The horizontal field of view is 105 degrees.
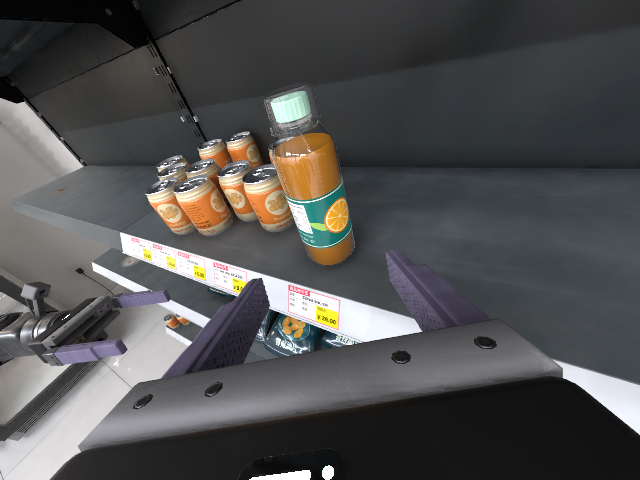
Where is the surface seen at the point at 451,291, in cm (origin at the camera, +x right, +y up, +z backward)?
(5.7, -2.2, -10.6)

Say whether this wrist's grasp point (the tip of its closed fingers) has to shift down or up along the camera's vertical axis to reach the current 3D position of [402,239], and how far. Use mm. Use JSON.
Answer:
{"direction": "up", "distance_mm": 30}

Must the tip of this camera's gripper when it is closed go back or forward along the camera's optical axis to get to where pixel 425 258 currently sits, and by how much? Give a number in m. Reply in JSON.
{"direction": "forward", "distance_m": 0.108}

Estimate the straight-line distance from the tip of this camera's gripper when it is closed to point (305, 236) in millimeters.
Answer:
118

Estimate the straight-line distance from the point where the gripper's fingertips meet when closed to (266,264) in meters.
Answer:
0.185

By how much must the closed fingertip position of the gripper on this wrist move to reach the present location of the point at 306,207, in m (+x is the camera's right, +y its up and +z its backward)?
(-0.019, 0.064, -0.074)

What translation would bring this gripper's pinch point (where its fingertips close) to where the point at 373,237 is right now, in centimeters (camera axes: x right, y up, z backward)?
(7.0, 3.3, -15.7)

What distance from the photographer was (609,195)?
298 millimetres

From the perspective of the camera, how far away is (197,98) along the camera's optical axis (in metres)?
0.590

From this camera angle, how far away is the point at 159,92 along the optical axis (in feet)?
2.086

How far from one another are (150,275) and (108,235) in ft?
1.894

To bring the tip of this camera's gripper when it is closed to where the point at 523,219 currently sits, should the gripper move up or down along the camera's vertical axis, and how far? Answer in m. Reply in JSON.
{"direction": "up", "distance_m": 0.055}

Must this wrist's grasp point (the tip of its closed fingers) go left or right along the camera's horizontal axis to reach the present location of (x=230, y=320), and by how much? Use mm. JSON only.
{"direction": "left", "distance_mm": 51}

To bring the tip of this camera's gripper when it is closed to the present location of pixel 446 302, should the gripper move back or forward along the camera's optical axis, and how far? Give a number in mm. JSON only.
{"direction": "back", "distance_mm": 85}

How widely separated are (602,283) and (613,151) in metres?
0.223

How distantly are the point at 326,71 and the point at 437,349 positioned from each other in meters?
0.474

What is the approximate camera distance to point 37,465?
1.322m

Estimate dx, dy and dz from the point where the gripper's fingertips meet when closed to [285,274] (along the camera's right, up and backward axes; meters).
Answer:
(-0.050, -0.016, -0.143)

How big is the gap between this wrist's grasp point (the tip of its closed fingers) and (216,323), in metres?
0.083

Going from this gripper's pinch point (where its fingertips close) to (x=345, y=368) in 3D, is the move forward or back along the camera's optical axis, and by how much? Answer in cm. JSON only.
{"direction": "back", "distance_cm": 12.1}
